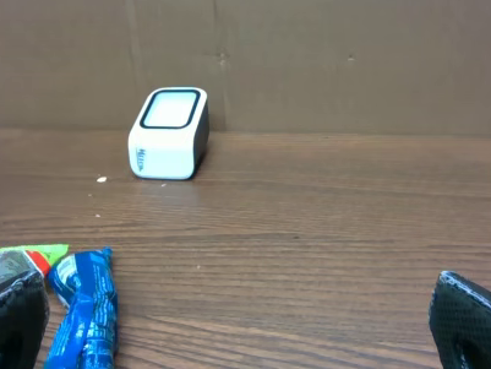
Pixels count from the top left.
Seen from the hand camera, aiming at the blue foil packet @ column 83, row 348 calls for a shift down.
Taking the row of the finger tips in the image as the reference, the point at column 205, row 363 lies below it.
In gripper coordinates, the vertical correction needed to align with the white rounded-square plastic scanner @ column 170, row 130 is 12.4 centimeters down.
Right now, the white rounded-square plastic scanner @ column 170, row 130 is 43.3 centimeters from the gripper tips.
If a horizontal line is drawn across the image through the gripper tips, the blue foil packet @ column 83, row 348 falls below it.
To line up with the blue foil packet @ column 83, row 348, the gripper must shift left.
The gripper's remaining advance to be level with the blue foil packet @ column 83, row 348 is 10.4 centimeters.
